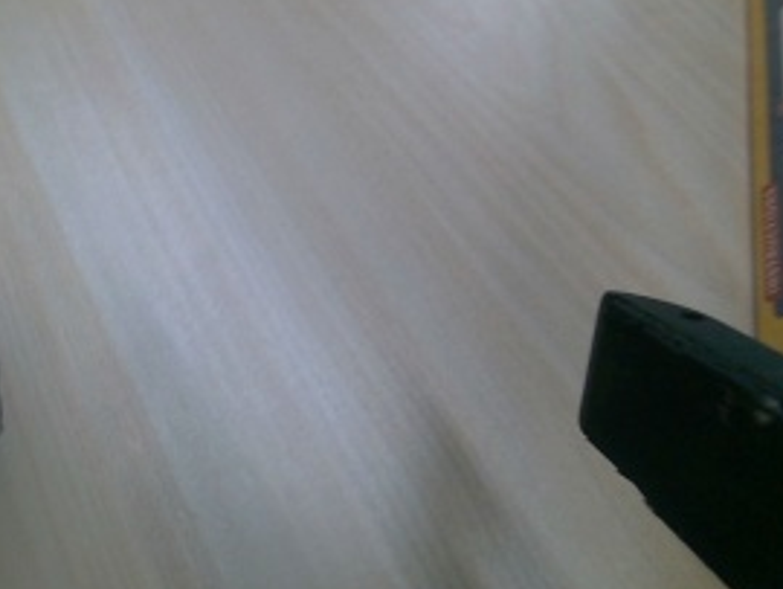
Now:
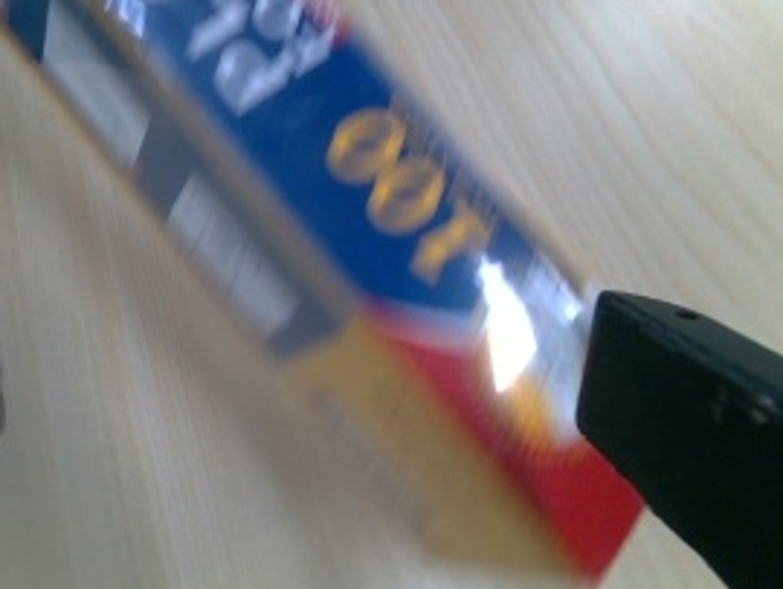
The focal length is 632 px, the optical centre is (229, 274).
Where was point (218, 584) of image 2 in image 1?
[330, 316]
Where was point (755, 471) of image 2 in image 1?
on the gripper
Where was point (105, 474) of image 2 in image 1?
[135, 210]
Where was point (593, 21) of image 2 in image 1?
out of view
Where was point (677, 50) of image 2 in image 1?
out of view
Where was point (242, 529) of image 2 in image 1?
[343, 247]
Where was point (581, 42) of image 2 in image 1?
out of view
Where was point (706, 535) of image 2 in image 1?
on the gripper
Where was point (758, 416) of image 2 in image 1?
on the gripper
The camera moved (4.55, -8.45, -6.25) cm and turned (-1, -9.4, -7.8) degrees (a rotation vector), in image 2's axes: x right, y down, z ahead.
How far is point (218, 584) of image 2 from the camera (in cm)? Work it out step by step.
In image 1: (330, 316)
Lens distortion: small
With the camera's turn undone = (330, 316) rotated by (1, 9.4, 7.8) degrees = (433, 327)
Disparity in y = 327 - 584 = -257 px
Pixels from centre = 327 - 274 = 53 px
Depth = (focal length * move down - pixels from centre * move ahead) / disparity = (632 * (-8.45) - 53 * (-6.25)) / (-257) = (-5340.4 - (-331.25)) / (-257) = -5009.15 / (-257) = 19.5 cm
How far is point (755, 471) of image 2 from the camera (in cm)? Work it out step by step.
In image 1: it moves with the camera, so can't triangulate
Depth ~ 6.8 cm
